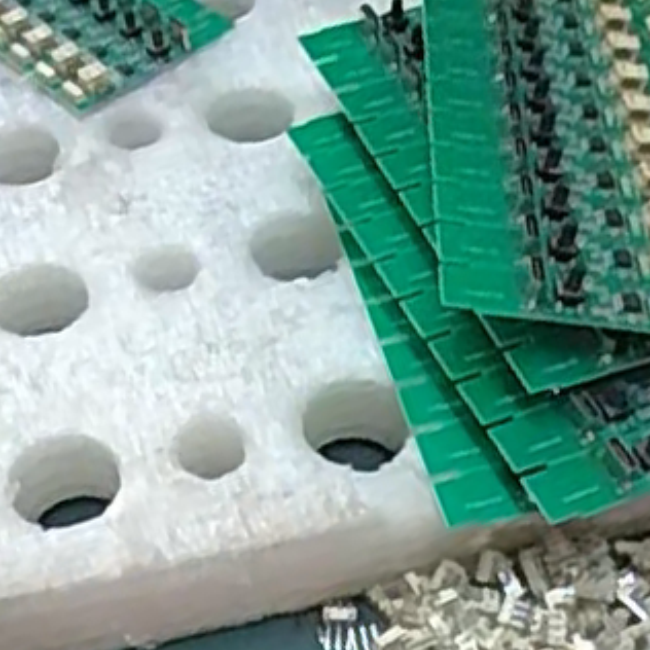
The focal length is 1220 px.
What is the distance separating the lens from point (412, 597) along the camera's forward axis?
28.0 centimetres

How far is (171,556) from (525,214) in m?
0.109

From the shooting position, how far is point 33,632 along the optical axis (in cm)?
26.3

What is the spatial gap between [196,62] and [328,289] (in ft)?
0.345

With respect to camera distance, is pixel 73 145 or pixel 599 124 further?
pixel 73 145

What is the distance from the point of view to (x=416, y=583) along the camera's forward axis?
284 millimetres

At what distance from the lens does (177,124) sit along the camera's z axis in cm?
36.3

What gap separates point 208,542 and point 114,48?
0.619 ft

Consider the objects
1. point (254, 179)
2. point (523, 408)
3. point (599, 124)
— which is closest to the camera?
point (523, 408)

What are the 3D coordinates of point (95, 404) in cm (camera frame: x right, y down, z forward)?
(-5.5, 1.9, 28.9)

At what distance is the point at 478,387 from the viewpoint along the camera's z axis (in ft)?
0.903

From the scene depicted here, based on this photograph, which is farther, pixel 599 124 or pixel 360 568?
pixel 599 124

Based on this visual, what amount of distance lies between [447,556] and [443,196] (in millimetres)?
83

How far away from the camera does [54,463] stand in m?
0.280

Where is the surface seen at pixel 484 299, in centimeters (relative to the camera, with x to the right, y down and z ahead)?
(3.3, -0.5, 26.0)

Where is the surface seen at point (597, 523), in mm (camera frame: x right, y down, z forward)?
(64, 47, 291)

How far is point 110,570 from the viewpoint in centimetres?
25.7

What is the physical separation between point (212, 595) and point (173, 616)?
11mm

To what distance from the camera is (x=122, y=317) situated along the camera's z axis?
308 mm

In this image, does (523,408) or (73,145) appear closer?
(523,408)

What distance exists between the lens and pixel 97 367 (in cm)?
29.7

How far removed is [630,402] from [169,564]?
0.350 feet

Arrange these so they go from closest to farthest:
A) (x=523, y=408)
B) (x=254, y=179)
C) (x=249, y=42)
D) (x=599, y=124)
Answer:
(x=523, y=408) < (x=599, y=124) < (x=254, y=179) < (x=249, y=42)
